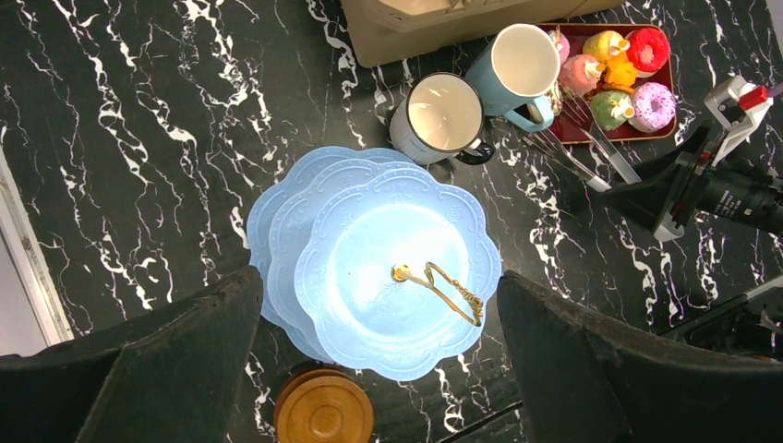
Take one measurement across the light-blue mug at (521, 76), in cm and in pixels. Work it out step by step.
Physical span: about 9.9 cm
Edge pixels: (468, 70), (554, 81)
Apparent span = sqrt((554 - 468)^2 + (81 - 70)^2) = 87 px
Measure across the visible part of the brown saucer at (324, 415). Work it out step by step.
Physical span: about 10.6 cm
Edge pixels: (279, 408), (371, 408)
Apparent span = 371 - 279 = 92 px
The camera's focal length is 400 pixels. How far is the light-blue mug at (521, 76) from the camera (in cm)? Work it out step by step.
Depth = focal length * physical span / apparent span = 400 * 9.9 / 87 = 45.5 cm
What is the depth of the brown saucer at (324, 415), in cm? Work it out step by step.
Depth = focal length * physical span / apparent span = 400 * 10.6 / 92 = 46.1 cm
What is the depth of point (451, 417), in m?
0.52
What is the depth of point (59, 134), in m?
0.44
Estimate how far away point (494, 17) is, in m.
0.47
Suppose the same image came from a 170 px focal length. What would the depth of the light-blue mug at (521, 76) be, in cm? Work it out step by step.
Depth = focal length * physical span / apparent span = 170 * 9.9 / 87 = 19.3 cm
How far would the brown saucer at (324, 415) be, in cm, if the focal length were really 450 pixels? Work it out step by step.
Depth = focal length * physical span / apparent span = 450 * 10.6 / 92 = 51.8 cm
